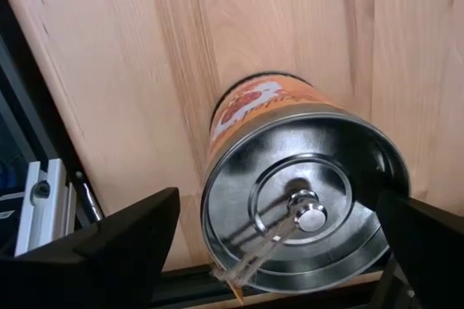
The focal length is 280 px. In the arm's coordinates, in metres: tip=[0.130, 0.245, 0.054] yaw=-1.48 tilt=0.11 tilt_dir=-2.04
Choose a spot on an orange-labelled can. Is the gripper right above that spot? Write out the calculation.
Orange-labelled can: pixel (300, 185)
Going straight down, the gripper lands at: (282, 200)
Offset right in the picture ≈ 0.006 m
Offset up in the picture ≈ 0.009 m
Picture right, in the arm's axes = (cos(yaw), sin(yaw)) = (cos(-1.48), sin(-1.48)) = (0.091, -0.996)
Picture up, in the arm's axes = (-sin(yaw), cos(yaw)) = (0.996, 0.091)
Move = offset right × picture right + offset up × picture up = 0.006 × (0.091, -0.996) + 0.009 × (0.996, 0.091) = (0.010, -0.005) m
Target = tip + move = (0.130, 0.245) + (0.010, -0.005) = (0.140, 0.240) m
Distance to move = √(0.010² + (-0.005)²) = 0.011 m
Lined up (within 0.02 m)? 0.011 < 0.02, so yes
